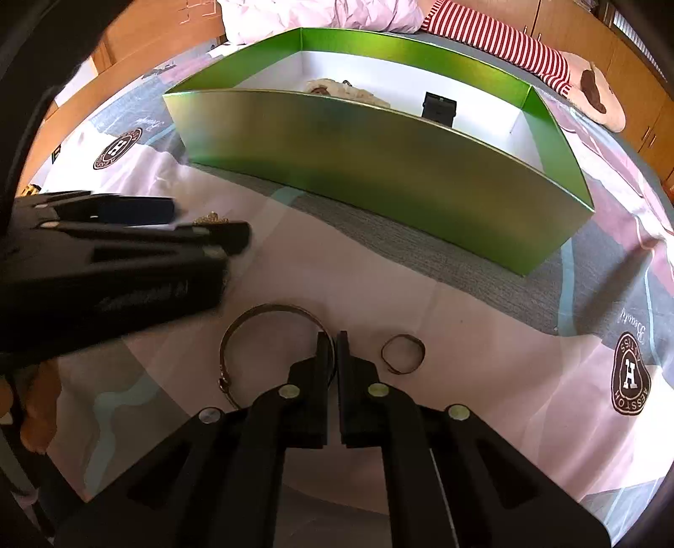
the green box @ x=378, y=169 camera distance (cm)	12.3
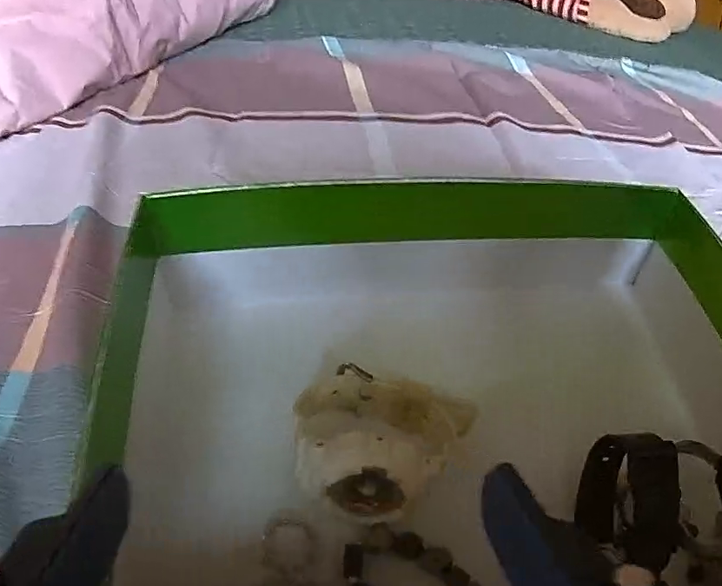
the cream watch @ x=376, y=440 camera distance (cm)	17.6
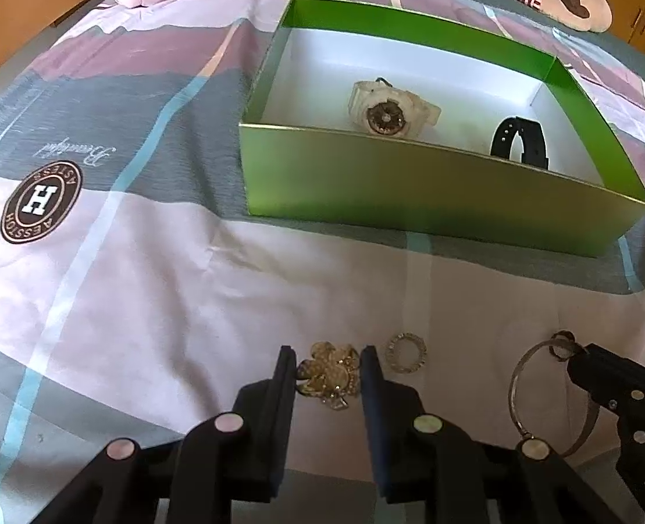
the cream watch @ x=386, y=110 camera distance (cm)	24.0
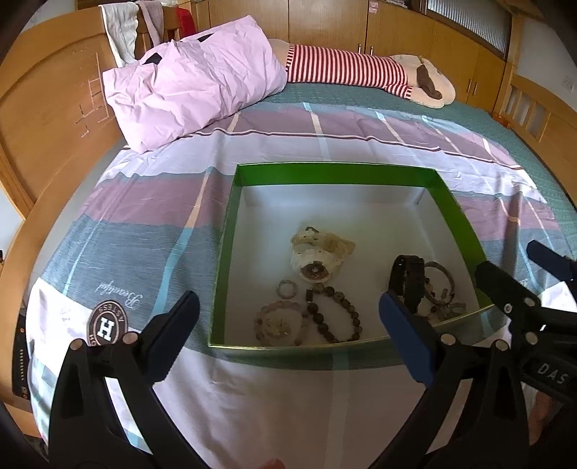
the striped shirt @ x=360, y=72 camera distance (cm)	70.3
